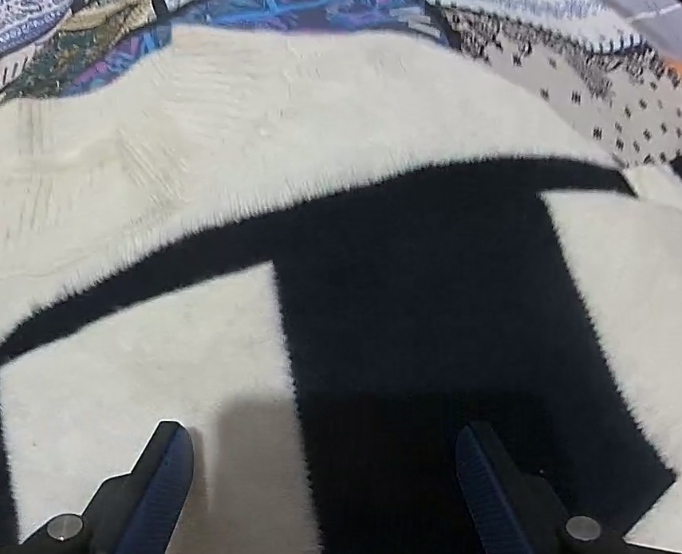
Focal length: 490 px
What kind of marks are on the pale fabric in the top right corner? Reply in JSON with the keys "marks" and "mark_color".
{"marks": "small scattered specks", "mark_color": "black"}

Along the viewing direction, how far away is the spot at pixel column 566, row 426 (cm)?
~12.6 cm

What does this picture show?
A close view from a gripper camera shows a cream and dark navy knitted item, with several patterned fabrics along the top edge and two gripper fingers at the bottom.

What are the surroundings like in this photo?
Pieces of fabric are spread out close together and fill nearly the whole view.

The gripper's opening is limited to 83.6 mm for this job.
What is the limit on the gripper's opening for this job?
The gripper's opening is limited to 83.6 mm.

